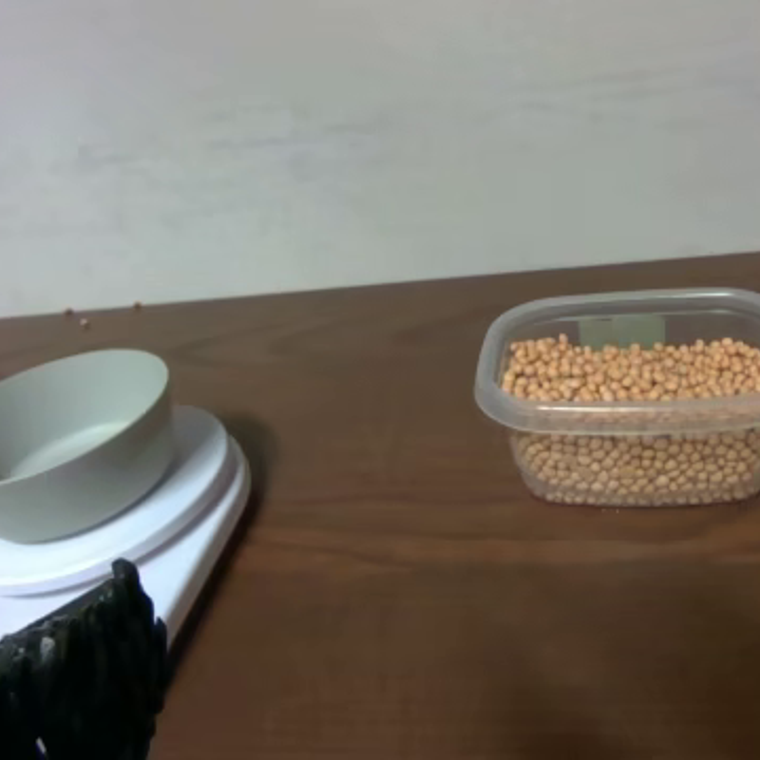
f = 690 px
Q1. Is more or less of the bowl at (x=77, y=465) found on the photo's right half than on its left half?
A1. Less.

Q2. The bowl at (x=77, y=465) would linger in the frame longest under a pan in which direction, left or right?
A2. Left.

